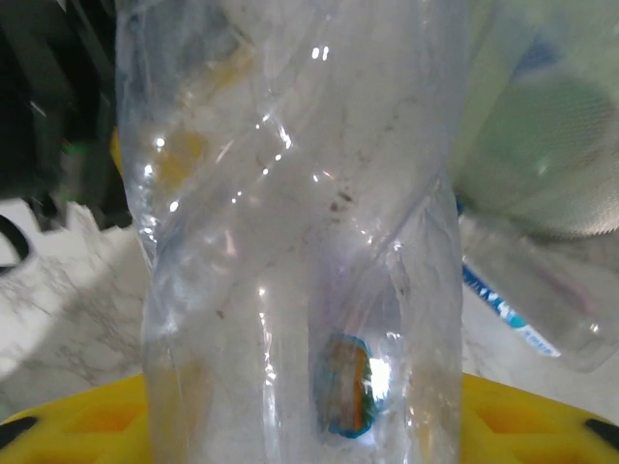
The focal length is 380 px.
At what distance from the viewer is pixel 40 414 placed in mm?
65

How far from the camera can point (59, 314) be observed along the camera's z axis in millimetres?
365

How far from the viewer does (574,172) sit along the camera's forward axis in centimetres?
21.3

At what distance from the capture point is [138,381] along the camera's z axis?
0.260 ft

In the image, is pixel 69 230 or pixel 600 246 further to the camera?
pixel 69 230

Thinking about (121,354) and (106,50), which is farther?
(121,354)

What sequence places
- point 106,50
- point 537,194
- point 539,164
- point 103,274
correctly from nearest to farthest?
1. point 106,50
2. point 539,164
3. point 537,194
4. point 103,274

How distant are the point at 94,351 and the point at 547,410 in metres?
0.380

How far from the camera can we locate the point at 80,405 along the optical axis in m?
0.068

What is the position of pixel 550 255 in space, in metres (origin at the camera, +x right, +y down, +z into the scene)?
(0.210, 0.018, 0.329)

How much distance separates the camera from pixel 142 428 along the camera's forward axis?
0.212ft

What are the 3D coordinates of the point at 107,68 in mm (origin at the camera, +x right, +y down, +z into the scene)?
(-67, -55, 125)

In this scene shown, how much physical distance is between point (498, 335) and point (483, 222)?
0.096 meters

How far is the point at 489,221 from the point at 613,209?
0.098m

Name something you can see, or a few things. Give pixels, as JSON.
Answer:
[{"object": "clear bottle", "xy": [291, 243]}]

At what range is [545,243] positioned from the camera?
1.085 ft

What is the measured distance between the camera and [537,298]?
0.320 metres
